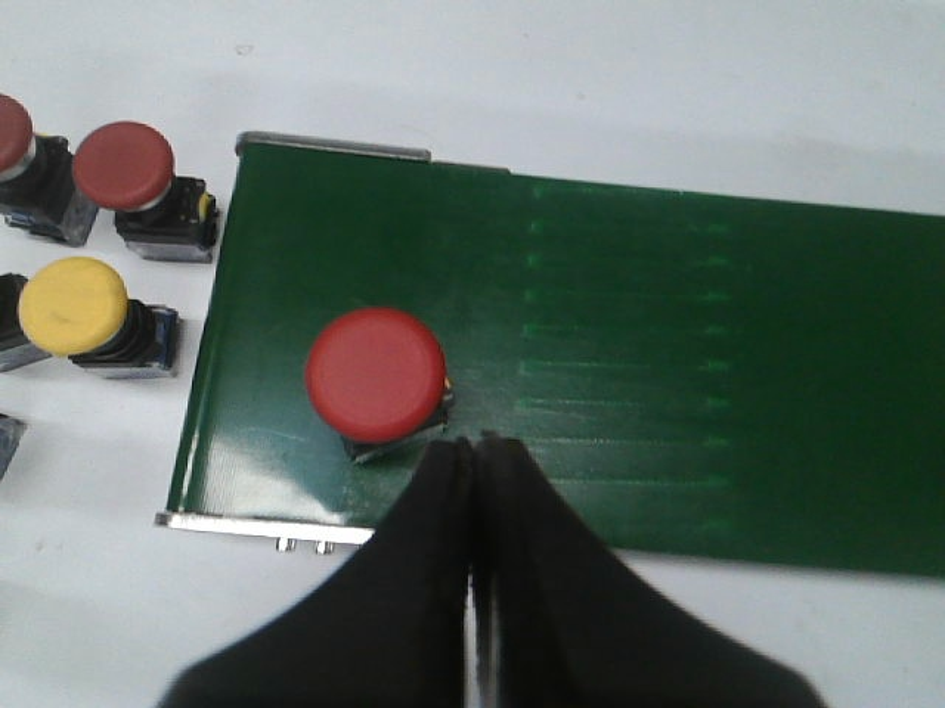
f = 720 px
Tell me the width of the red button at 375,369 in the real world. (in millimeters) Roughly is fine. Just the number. 41
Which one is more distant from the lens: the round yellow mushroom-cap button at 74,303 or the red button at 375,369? round yellow mushroom-cap button
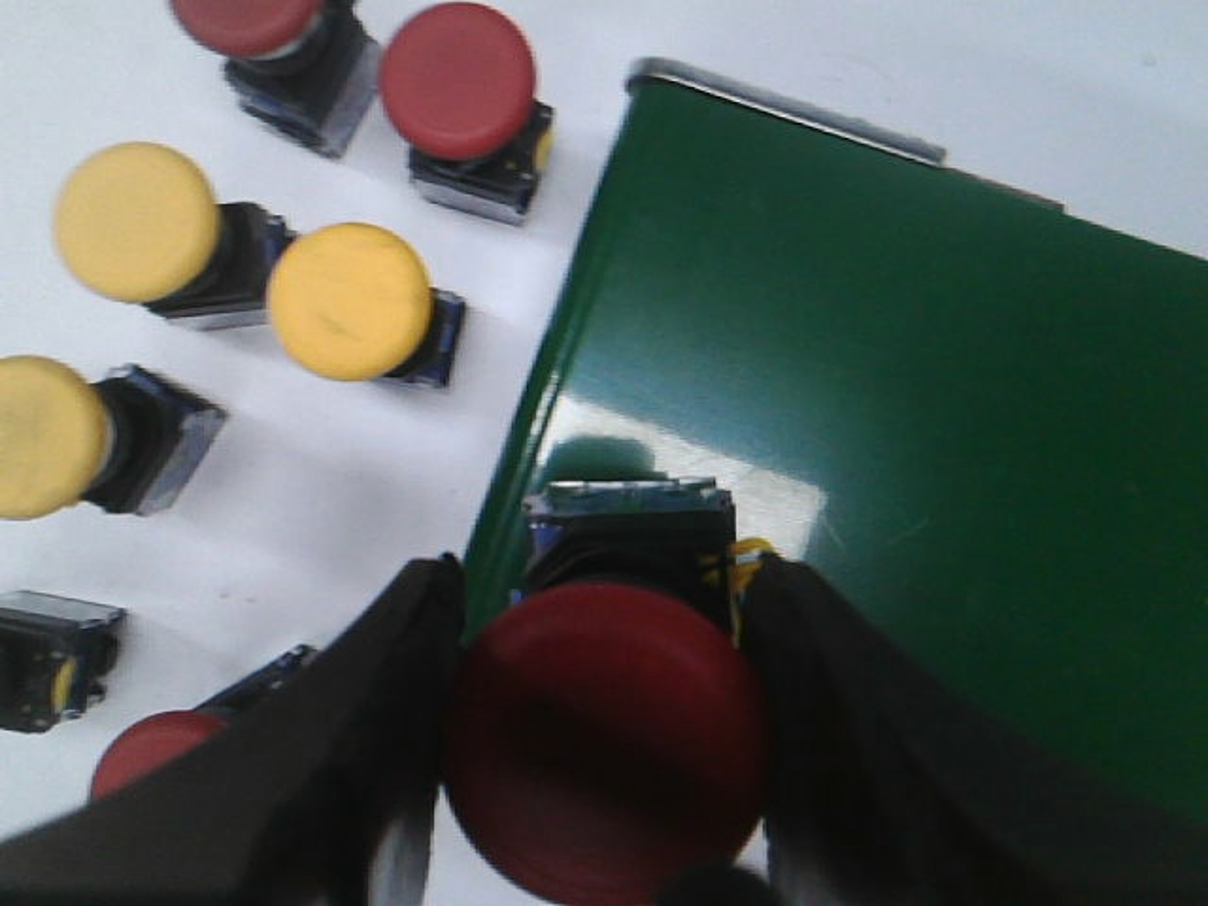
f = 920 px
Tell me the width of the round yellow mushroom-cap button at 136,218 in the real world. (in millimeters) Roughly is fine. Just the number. 37
